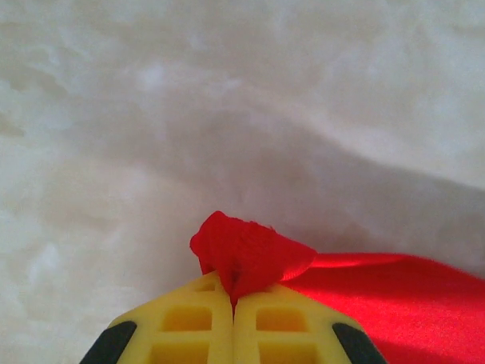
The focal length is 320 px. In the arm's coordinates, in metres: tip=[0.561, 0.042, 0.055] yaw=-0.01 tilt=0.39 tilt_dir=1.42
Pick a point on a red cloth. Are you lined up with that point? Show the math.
Red cloth: at (425, 311)
Going straight down, the gripper lands at: (228, 252)
Offset right in the image ≈ 0.075 m
Offset up in the image ≈ -0.019 m
Image right, in the arm's axes = (cos(yaw), sin(yaw)) = (cos(-0.01), sin(-0.01)) = (1.000, -0.010)
Image up, in the arm's axes = (-sin(yaw), cos(yaw)) = (0.010, 1.000)
Move = offset right × image right + offset up × image up = 0.075 × (1.000, -0.010) + (-0.019) × (0.010, 1.000) = (0.075, -0.020) m
Goal = tip + move = (0.561, 0.042) + (0.075, -0.020) = (0.636, 0.022) m
Distance to move = √(0.075² + (-0.020)²) = 0.078 m
Lined up (within 0.02 m)? 0.078 ≥ 0.02, so no
